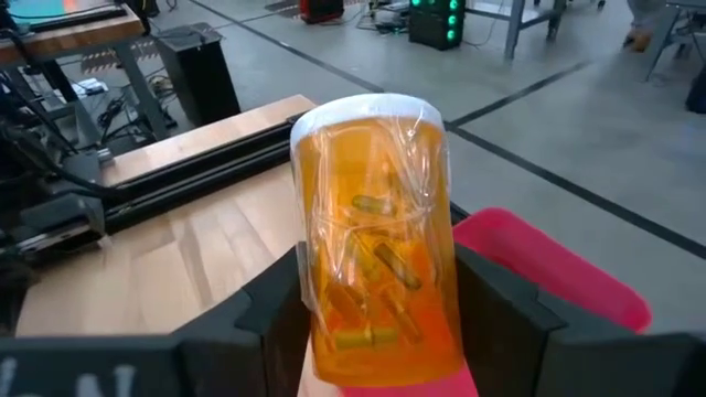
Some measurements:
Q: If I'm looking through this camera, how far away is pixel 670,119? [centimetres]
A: 212.9 centimetres
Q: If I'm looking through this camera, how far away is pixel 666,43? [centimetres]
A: 250.9 centimetres
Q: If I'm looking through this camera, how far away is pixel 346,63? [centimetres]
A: 325.0 centimetres
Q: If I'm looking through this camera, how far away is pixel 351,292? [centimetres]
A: 8.7 centimetres
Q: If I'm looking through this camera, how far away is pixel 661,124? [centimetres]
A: 209.8 centimetres
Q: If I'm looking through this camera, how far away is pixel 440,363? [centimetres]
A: 8.7 centimetres
